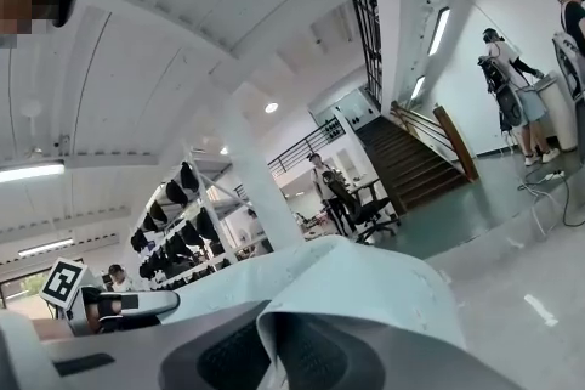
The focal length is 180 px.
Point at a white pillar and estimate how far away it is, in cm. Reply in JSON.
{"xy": [278, 224], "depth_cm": 167.6}
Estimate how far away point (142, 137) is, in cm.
213.0
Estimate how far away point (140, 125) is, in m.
1.929
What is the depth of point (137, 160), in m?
2.359
